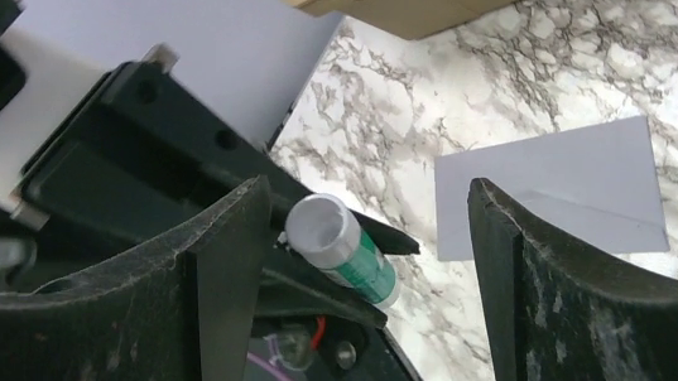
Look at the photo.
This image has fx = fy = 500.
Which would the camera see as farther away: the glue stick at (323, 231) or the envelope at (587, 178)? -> envelope
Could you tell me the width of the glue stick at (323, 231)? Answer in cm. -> 1.7
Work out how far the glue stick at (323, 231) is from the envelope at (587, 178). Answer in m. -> 0.346
